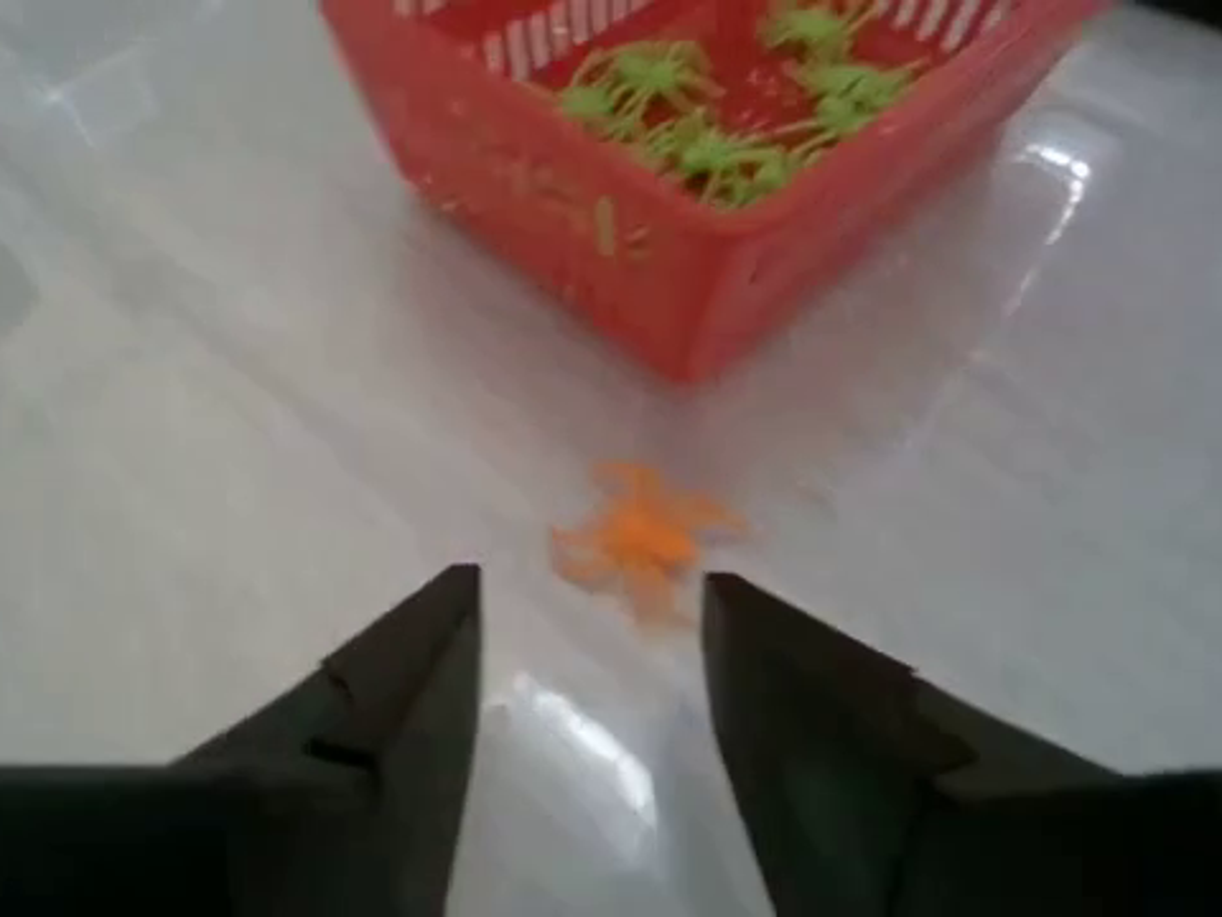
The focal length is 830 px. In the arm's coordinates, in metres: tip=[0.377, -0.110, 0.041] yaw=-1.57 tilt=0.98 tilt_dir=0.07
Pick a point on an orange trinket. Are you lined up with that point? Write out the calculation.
Orange trinket: at (642, 538)
Spot straight below the gripper: (612, 690)
Error right in the picture ≈ 0.007 m
Error up in the picture ≈ 0.028 m
Picture right, in the arm's axes = (cos(yaw), sin(yaw)) = (cos(-1.57), sin(-1.57)) = (0.001, -1.000)
Picture up, in the arm's axes = (-sin(yaw), cos(yaw)) = (1.000, 0.001)
Move = error right * picture right + error up * picture up = 0.007 * (0.001, -1.000) + 0.028 * (1.000, 0.001) = (0.028, -0.007) m
Target = tip + move = (0.377, -0.110) + (0.028, -0.007) = (0.405, -0.117) m
Distance to move = sqrt(0.028^2 + (-0.007)^2) = 0.029 m
Lined up (within 0.02 m)? 0.029 >= 0.02, so no
